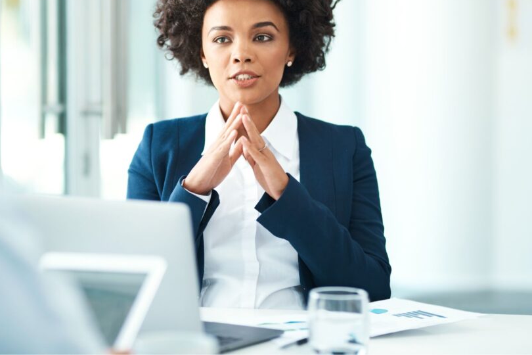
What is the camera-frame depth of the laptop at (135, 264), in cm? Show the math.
Edges: (20, 196), (281, 332)
Real size across the view ≈ 36.7 cm
Apparent size = √((281 − 20)² + (332 − 196)²) = 294 px
Focal length ≈ 2160 px
Depth = focal length × real size / apparent size = 2160 × 36.7 / 294 = 269.6 cm
